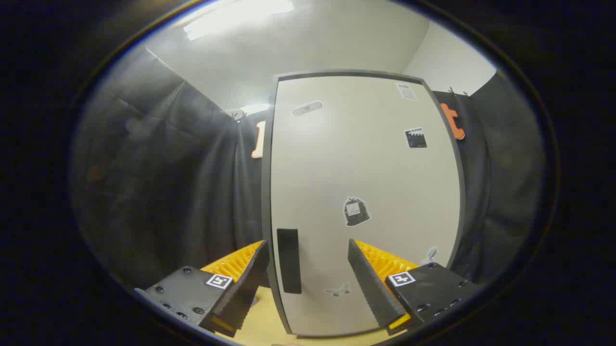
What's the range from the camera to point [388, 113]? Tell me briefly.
Its depth is about 24.6 cm.
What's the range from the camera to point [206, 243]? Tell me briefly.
Its depth is about 59.2 cm.
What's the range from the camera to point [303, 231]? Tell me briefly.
Its depth is about 22.7 cm.
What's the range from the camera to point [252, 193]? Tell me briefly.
Its depth is about 87.4 cm.
